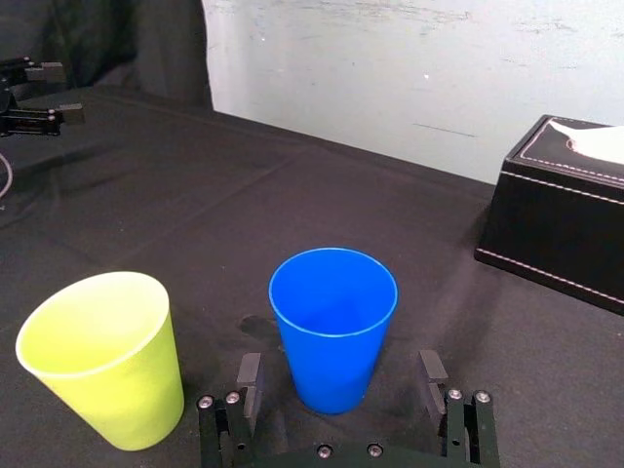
Operator: Can you tell how far the yellow-green cup is from the camera? Tell me briefly.
Robot: I'd say 21.0 cm.
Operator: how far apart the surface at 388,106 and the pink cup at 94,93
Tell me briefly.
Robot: I can't spot any pink cup.
Operator: Locate a blue cup with one point.
Robot: 334,321
